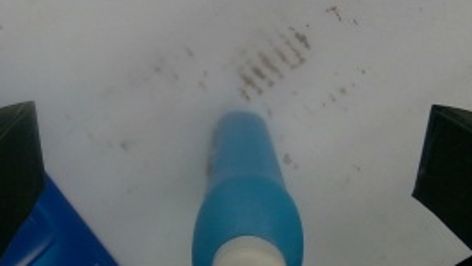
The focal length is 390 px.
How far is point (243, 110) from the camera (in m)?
0.33
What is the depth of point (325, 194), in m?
0.34
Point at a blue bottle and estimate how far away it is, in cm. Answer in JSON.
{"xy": [249, 227], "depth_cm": 16.8}
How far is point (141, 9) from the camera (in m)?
0.33
